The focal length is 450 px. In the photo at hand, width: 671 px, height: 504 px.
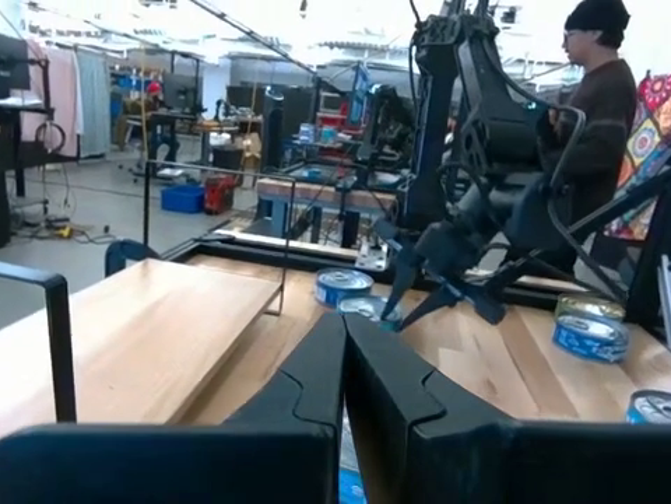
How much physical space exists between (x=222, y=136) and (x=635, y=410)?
3894 mm

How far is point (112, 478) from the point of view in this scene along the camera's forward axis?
0.03m

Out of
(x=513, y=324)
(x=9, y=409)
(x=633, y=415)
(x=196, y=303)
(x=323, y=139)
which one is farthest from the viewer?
(x=323, y=139)

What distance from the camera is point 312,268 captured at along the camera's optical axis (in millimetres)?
783

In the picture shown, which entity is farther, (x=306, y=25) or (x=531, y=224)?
(x=306, y=25)

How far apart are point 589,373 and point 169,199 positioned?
438.5 centimetres

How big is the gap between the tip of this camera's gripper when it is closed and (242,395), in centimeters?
33.8

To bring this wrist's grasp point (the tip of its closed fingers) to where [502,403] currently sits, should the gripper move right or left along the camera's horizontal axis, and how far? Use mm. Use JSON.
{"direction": "right", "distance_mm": 162}

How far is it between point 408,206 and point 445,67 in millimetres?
204

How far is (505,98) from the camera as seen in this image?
0.53 metres

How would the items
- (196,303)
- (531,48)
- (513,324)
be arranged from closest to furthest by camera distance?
1. (196,303)
2. (513,324)
3. (531,48)

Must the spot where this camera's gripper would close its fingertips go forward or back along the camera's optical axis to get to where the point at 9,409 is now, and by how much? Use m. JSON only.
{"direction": "forward", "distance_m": 0.181}

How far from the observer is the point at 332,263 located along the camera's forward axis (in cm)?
78.6

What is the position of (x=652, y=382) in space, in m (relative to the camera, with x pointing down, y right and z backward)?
(0.150, 0.363, -0.540)

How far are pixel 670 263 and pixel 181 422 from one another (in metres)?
0.70

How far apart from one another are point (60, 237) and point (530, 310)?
3.83 metres

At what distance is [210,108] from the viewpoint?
4023mm

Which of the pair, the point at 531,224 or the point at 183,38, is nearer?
the point at 531,224

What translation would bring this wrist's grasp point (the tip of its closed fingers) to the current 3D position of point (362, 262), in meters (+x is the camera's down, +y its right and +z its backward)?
(-0.002, 0.043, -0.682)

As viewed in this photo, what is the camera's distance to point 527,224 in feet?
1.45

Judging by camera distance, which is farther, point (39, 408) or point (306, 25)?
point (306, 25)

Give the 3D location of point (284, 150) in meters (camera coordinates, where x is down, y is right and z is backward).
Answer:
(-0.652, -0.333, -2.907)

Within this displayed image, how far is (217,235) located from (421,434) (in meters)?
0.84

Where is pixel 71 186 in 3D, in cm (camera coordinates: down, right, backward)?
(-67.9, -274.6, -452.4)

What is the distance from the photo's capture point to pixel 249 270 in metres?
0.75

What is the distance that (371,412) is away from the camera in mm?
78

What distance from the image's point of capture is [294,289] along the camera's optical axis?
0.70 m
